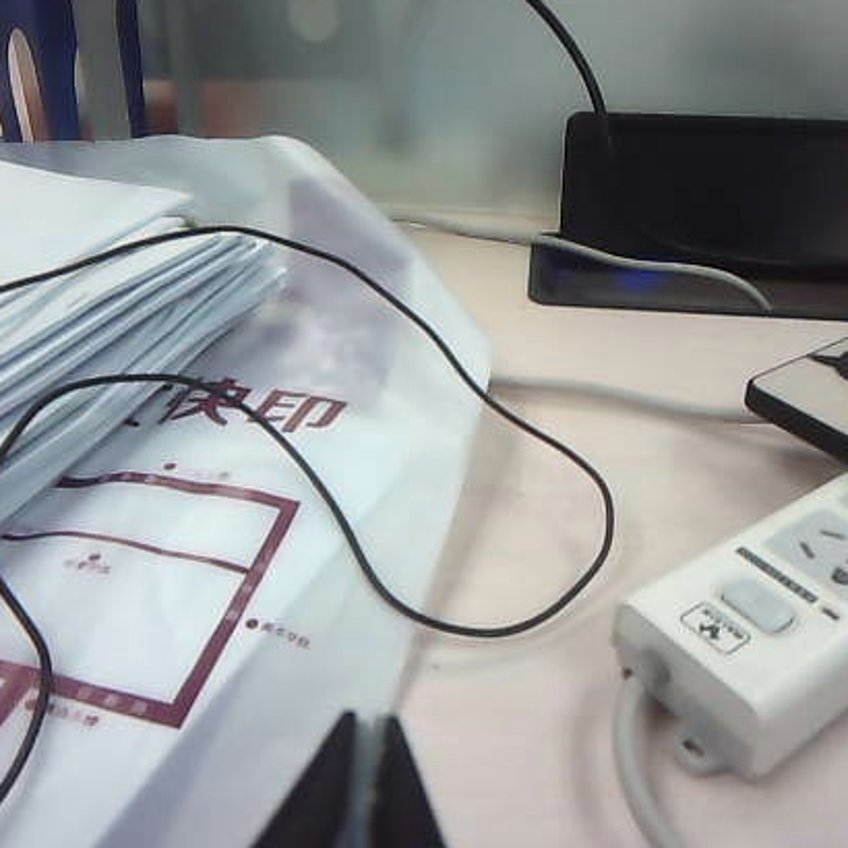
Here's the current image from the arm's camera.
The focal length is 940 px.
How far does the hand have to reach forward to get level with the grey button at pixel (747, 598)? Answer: 6.0 in
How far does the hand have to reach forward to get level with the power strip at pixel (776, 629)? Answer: 5.6 in
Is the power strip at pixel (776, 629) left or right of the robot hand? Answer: Right
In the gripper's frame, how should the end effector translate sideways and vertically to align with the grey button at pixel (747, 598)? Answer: Right 3.8 in and down 5.0 in
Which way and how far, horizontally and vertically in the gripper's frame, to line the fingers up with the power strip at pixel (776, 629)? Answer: Right 4.0 in and down 5.0 in
